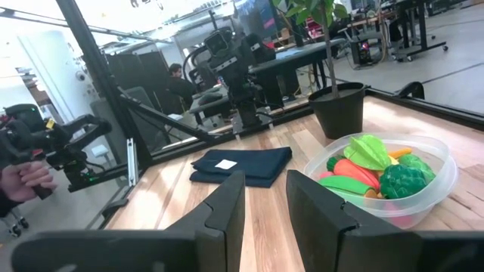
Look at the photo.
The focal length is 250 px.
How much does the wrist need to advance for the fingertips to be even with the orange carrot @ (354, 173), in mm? approximately 210 mm
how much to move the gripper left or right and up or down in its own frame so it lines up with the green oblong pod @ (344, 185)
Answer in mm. 118 mm to the right and 112 mm down
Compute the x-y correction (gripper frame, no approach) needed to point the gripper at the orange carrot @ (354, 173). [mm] 145 mm to the right and 113 mm down
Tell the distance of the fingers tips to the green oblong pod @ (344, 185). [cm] approximately 24.0 cm
